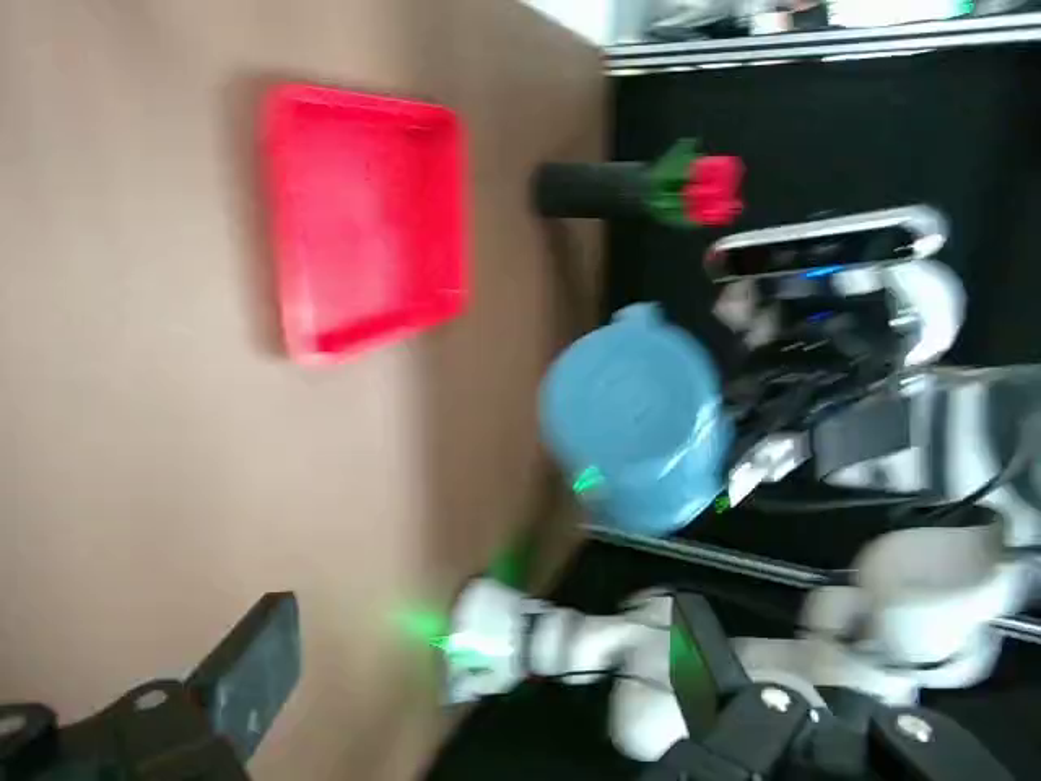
Q: Work out whether the light blue cup or the red tray is the more distant one.
A: the red tray
